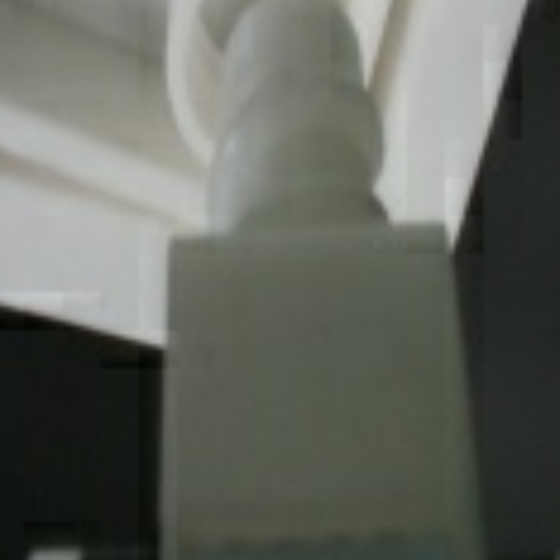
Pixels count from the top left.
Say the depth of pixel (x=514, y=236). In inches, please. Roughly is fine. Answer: It's 8 inches away.
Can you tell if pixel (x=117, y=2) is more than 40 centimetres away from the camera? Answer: no
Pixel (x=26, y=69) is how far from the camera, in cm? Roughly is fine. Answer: Depth: 16 centimetres.
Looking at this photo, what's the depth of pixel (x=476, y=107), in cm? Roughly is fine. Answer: It's about 16 centimetres away.
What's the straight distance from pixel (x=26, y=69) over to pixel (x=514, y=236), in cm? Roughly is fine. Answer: Around 13 centimetres, point to point.
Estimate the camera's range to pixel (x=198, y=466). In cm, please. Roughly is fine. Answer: It's about 7 centimetres away.
